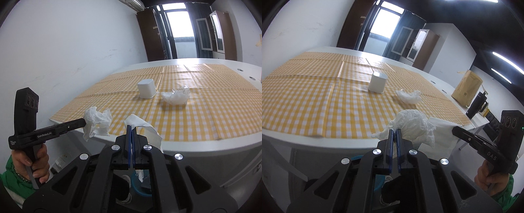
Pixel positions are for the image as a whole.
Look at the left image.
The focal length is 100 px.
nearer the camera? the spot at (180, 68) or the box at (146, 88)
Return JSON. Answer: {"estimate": "box at (146, 88)"}
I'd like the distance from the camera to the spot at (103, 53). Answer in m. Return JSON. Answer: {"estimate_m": 1.012}
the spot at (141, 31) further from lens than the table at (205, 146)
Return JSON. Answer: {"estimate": true}
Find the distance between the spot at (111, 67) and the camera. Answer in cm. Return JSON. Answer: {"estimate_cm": 116.4}
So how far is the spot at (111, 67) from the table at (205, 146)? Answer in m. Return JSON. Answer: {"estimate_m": 1.206}
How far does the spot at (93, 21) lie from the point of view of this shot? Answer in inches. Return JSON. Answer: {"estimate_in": 32.0}
